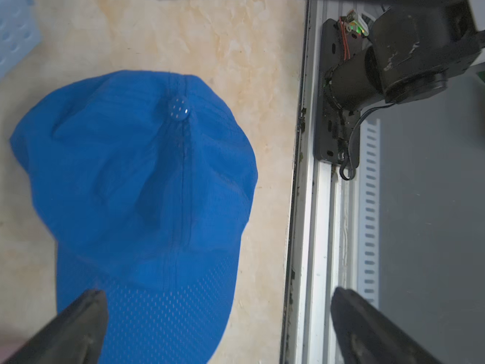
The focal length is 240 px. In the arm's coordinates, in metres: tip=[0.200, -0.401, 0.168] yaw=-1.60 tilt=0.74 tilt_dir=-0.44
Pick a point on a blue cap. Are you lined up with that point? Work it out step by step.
Blue cap: at (134, 152)
Where the gripper would land if lowered vertically: (158, 244)
Offset right in the image ≈ -0.029 m
Offset up in the image ≈ 0.065 m
Image right, in the arm's axes = (cos(yaw), sin(yaw)) = (cos(-1.60), sin(-1.60)) = (-0.029, -1.000)
Image up, in the arm's axes = (-sin(yaw), cos(yaw)) = (1.000, -0.029)
Move = offset right × image right + offset up × image up = -0.029 × (-0.029, -1.000) + 0.065 × (1.000, -0.029) = (0.066, 0.027) m
Target = tip + move = (0.200, -0.401) + (0.066, 0.027) = (0.266, -0.374) m
Distance to move = √(0.066² + 0.027²) = 0.071 m
Lined up (within 0.02 m)? 0.071 ≥ 0.02, so no
